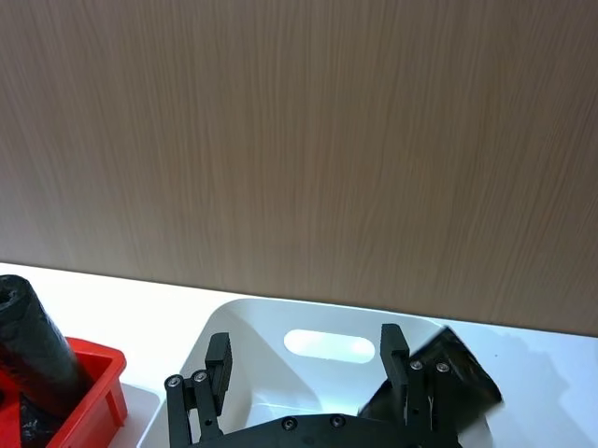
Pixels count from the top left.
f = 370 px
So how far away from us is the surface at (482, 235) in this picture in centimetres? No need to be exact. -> around 40 centimeters
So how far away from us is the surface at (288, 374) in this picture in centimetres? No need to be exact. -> around 34 centimeters
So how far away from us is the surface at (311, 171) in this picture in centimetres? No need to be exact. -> around 40 centimeters
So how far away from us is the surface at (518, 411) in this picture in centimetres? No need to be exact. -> around 35 centimeters
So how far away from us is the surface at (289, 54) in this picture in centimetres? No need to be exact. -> around 35 centimeters
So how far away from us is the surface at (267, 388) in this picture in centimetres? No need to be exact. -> around 35 centimeters
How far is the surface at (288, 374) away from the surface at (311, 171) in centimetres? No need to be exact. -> around 21 centimeters
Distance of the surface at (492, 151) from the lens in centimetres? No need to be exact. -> around 35 centimeters
